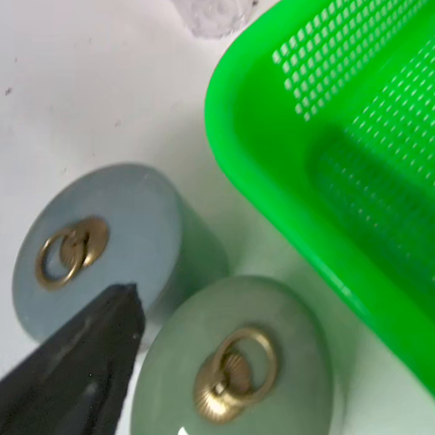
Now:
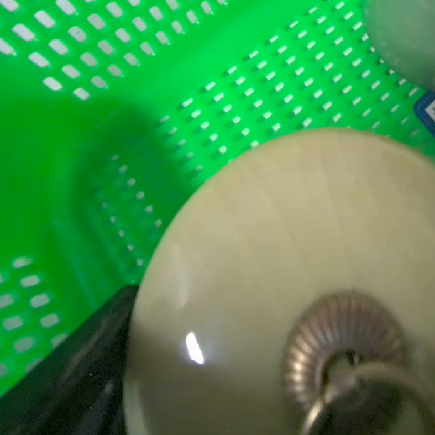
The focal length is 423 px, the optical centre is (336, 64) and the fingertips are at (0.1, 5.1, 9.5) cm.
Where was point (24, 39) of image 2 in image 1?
[294, 81]
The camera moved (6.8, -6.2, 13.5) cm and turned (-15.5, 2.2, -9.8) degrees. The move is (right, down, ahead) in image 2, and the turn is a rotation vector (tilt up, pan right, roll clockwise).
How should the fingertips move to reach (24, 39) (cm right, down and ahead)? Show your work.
In image 1: (294, 81)
Lens distortion: small
Corrected for the turn = (294, 81) rotated by (15.5, -2.2, 9.8) degrees = (284, -44)
Shift in x = 284 - 24 = 260 px
Pixels from centre = 284 - 336 = -52 px
Depth = (focal length · move right - pixels from centre · move ahead) / shift = (423 · 6.8 - (-52) · 13.5) / 260 = (2876.4 - (-702)) / 260 = 3578.4 / 260 = 13.8 cm
Right of the camera = (x - centre x) · depth / focal length = (24 - 336) · 13.8 / 423 = -10.2 cm
Down from the camera = (y - centre y) · depth / focal length = (39 - 64) · 13.8 / 423 = -0.8 cm
From the fingertips = (right, down, depth) - fingertips = (-10.2, -0.8, 13.8) - (0.1, 5.1, 9.5) = (-10.3, -5.9, 4.3) cm
Between the fingers? no
